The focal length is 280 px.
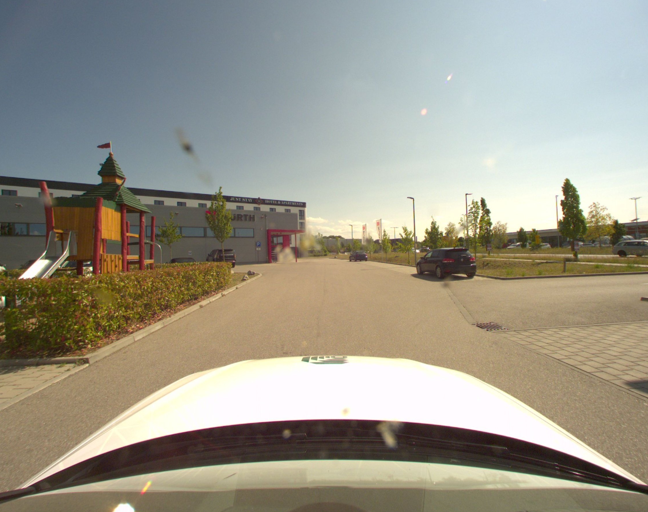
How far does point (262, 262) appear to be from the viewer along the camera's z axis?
3597 centimetres

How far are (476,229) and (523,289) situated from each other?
47.1 ft

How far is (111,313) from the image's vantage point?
474 centimetres

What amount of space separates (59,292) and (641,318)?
403 inches

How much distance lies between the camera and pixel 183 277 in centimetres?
768

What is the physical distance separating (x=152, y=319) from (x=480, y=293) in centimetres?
911

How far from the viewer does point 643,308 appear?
626cm

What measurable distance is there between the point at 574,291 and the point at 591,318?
373cm

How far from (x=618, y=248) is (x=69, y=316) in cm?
3805

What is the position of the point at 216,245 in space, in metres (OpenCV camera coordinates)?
(-12.74, -1.25, 32.68)

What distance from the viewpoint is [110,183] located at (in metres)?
9.81

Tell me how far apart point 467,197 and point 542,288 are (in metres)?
24.5

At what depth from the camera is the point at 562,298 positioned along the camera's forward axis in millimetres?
7626

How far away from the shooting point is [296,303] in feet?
26.6

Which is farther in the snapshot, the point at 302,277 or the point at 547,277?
the point at 302,277

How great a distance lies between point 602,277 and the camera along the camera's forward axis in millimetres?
11435

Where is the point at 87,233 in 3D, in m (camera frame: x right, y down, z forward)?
(-7.16, -0.67, 8.33)

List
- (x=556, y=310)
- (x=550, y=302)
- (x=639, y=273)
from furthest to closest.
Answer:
(x=639, y=273) > (x=550, y=302) > (x=556, y=310)

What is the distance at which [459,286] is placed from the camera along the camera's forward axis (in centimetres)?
1065

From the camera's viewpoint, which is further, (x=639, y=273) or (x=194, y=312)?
(x=639, y=273)

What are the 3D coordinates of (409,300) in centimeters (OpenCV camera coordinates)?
(249, 128, 822)

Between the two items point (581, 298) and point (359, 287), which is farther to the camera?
point (359, 287)

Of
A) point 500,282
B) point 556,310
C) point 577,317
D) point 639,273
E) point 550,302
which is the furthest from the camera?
point 639,273
